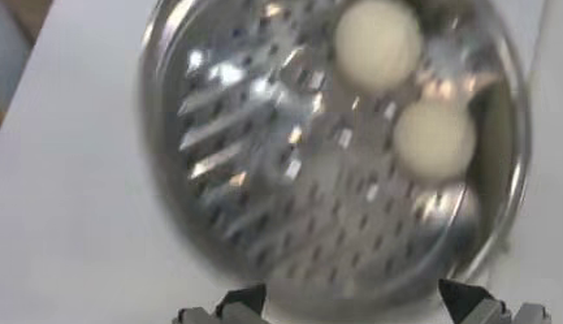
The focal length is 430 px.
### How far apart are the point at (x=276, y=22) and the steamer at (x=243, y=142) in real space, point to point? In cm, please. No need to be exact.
11 cm

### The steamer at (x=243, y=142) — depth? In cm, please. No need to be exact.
35 cm

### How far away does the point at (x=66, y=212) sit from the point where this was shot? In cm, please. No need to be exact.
45 cm

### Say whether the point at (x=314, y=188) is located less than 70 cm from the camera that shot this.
yes

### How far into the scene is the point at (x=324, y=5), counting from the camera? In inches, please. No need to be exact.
15 in

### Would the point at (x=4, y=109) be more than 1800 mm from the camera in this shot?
no

